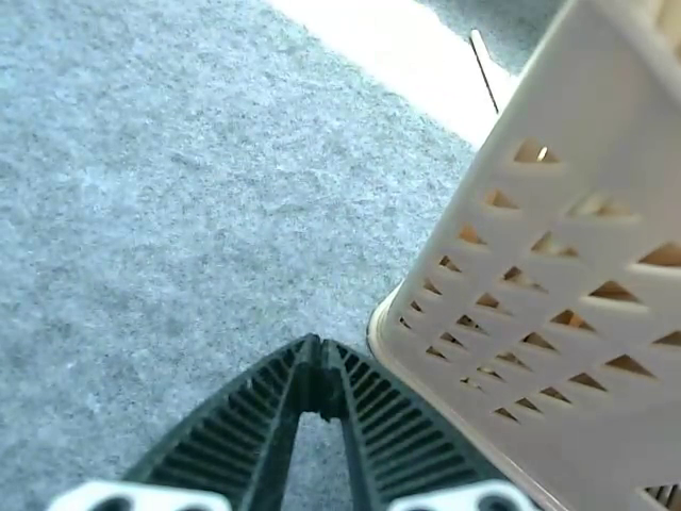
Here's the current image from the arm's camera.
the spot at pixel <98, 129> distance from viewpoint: 22.8 cm.
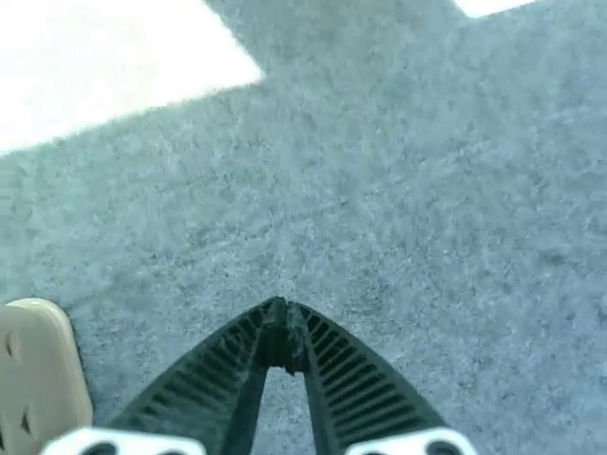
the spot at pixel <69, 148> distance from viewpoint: 21.4 cm.
